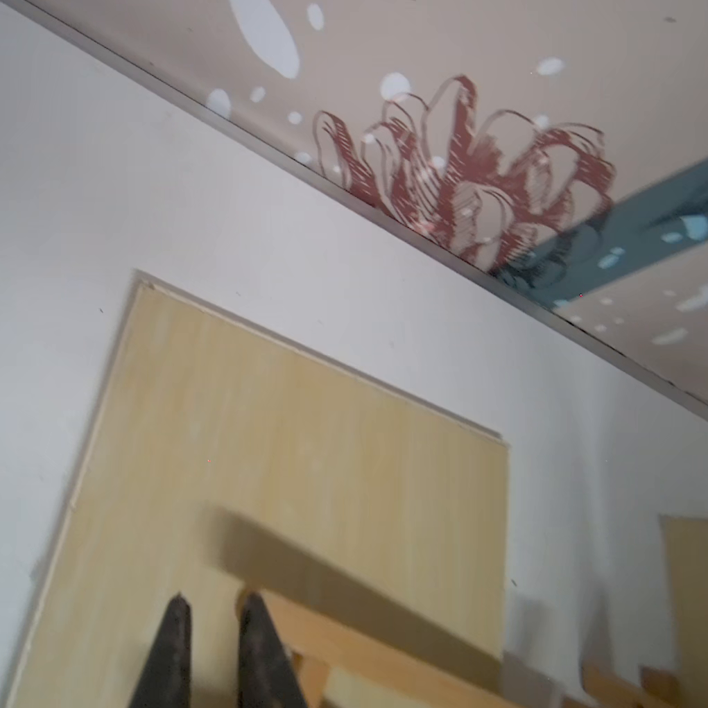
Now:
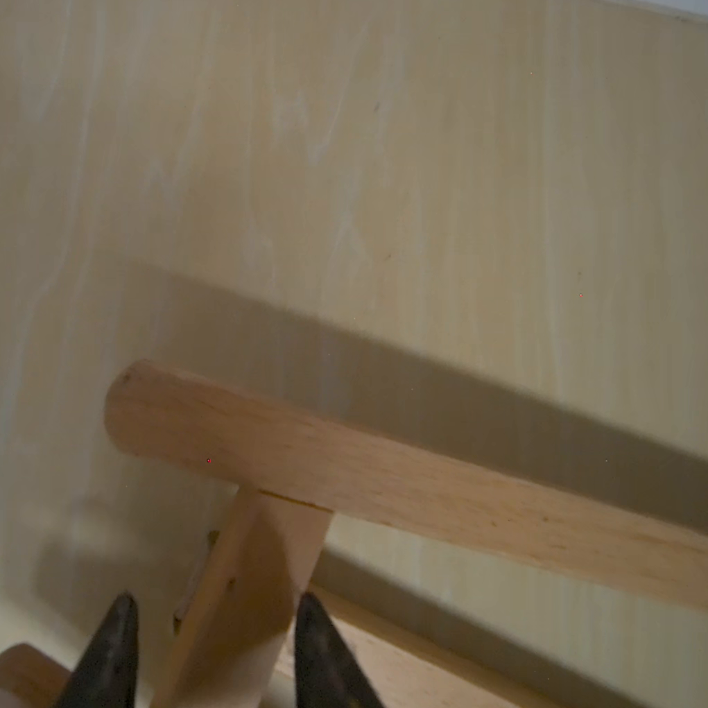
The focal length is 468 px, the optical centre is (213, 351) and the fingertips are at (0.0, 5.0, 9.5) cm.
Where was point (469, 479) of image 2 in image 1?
[388, 653]
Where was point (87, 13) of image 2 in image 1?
[224, 381]
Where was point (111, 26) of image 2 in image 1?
[234, 389]
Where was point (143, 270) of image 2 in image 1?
[236, 521]
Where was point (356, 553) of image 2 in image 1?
[341, 701]
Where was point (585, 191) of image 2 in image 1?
[422, 500]
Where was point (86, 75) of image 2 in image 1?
[220, 413]
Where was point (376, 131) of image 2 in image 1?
[341, 461]
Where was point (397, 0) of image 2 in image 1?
[353, 399]
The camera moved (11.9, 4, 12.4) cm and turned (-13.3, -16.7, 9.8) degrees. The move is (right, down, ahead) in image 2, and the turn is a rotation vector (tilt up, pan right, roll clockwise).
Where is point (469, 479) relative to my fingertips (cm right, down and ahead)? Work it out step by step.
Same point in image 1: (388, 653)
Lens distortion: small
With the camera's turn undone = (388, 653) rotated by (13.3, 16.7, -9.8) degrees = (581, 508)
Disparity in x = 581 - 469 = 112 px
Pixels from centre = 581 - 213 = 368 px
Depth = (focal length × move right - pixels from centre × move ahead) / disparity = (468 × 11.9 - 368 × 12.4) / 112 = (5569.2 - 4563.2) / 112 = 1006 / 112 = 9.0 cm
Right of the camera ≈ 4.9 cm
Down from the camera ≈ 2.3 cm
Offset = (right, down, depth) - fingertips = (4.9, 2.3, 9.0) - (0.0, 5.0, 9.5) = (4.9, -2.7, -0.5) cm
Would the fingertips close on that exact spot? no
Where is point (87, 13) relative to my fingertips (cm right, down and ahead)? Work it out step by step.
Same point in image 1: (224, 381)
Lens distortion: small
With the camera's turn undone = (224, 381) rotated by (13.3, 16.7, -9.8) degrees = (362, 255)
Disparity in x = 362 - 87 = 275 px
Pixels from centre = 362 - 213 = 149 px
Depth = (focal length × move right - pixels from centre × move ahead) / disparity = (468 × 11.9 - 149 × 12.4) / 275 = (5569.2 - 1847.6) / 275 = 3721.6 / 275 = 13.5 cm
Right of the camera ≈ -3.6 cm
Down from the camera ≈ -9.1 cm
Offset = (right, down, depth) - fingertips = (-3.6, -9.1, 13.5) - (0.0, 5.0, 9.5) = (-3.6, -14.1, 4.0) cm
Would the fingertips close on that exact spot? no
